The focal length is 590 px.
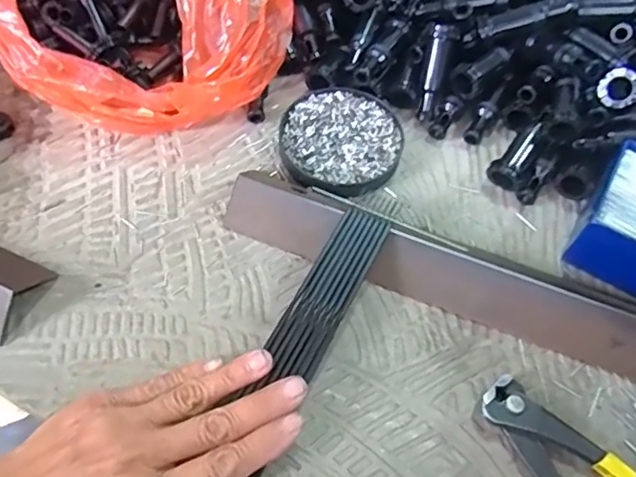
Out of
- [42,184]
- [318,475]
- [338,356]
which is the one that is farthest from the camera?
[42,184]

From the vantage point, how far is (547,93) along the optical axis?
411 millimetres

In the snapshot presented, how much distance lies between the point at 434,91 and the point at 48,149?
27.3 cm

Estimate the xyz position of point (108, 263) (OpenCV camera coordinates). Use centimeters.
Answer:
(-12.7, 1.5, 35.7)

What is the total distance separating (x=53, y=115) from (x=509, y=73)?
13.01 inches

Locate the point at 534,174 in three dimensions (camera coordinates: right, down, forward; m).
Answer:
(0.145, -0.043, 0.393)

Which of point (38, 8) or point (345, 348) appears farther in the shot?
point (38, 8)

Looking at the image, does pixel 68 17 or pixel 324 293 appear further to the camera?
pixel 68 17

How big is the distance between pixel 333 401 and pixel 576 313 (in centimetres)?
14.4

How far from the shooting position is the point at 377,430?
0.314 metres

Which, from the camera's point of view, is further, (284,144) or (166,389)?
(284,144)

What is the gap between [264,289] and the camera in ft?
1.152

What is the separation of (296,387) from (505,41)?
285 mm

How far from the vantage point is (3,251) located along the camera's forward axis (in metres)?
0.352

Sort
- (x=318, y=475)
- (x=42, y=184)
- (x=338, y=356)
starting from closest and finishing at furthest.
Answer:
(x=318, y=475)
(x=338, y=356)
(x=42, y=184)

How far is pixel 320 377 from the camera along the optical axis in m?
0.326

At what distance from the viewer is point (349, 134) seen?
0.409 metres

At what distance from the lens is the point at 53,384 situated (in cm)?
31.8

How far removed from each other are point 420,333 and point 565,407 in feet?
0.284

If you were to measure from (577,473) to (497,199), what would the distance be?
0.173 meters

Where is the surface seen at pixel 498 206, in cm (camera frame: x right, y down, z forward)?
(12.2, -2.2, 39.6)

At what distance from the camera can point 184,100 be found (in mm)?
374

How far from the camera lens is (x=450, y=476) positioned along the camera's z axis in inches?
12.02
